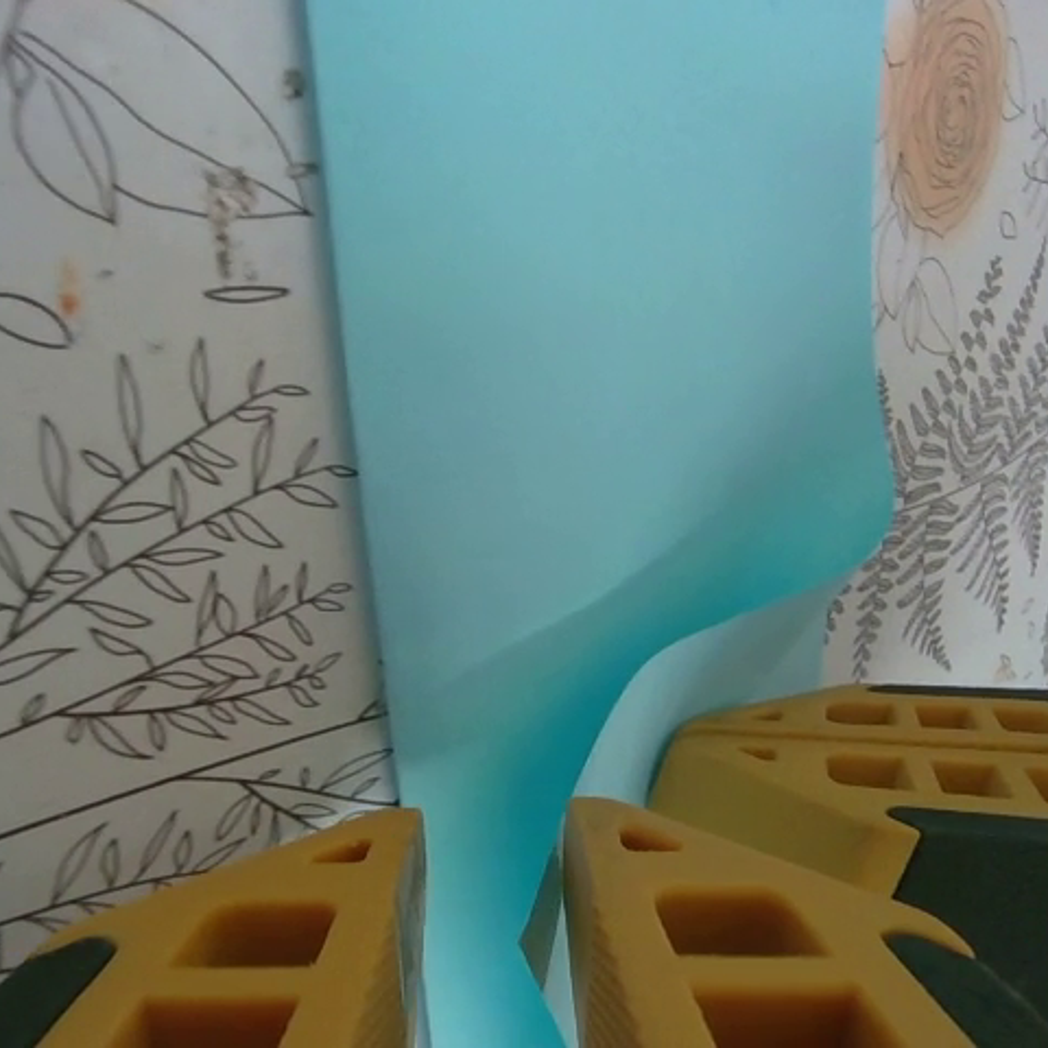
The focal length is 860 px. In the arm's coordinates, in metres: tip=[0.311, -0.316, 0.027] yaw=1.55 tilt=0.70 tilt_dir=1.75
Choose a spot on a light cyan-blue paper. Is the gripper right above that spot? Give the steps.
Light cyan-blue paper: pixel (601, 201)
Where the gripper would land: (411, 779)
Error right in the picture: about 0.031 m
Error up in the picture: about 0.067 m
Picture right, in the arm's axes = (cos(yaw), sin(yaw)) = (cos(1.55), sin(1.55)) = (0.021, 1.000)
Picture up, in the arm's axes = (-sin(yaw), cos(yaw)) = (-1.000, 0.021)
Move = error right * picture right + error up * picture up = 0.031 * (0.021, 1.000) + 0.067 * (-1.000, 0.021) = (-0.066, 0.032) m
New position = tip + move = (0.311, -0.316) + (-0.066, 0.032) = (0.245, -0.284) m
Length of the move = sqrt((-0.066)^2 + 0.032^2) = 0.073 m
Lined up (within 0.02 m)? 0.073 >= 0.02, so no
